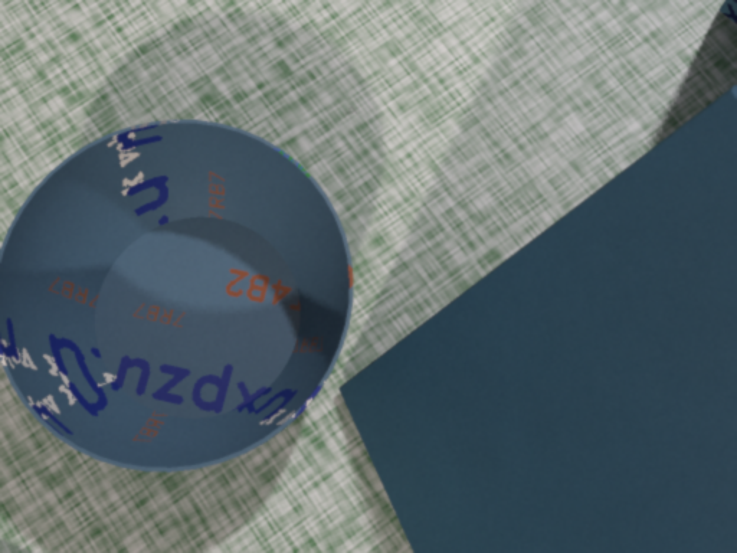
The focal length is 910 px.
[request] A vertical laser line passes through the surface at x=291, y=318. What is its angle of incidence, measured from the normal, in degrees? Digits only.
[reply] 1
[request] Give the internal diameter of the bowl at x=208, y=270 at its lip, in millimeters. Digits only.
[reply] 92
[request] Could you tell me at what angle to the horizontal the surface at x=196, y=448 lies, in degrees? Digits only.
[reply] 64
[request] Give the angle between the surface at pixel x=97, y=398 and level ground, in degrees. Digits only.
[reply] 57
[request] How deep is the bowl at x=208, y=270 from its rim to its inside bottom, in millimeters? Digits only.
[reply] 35
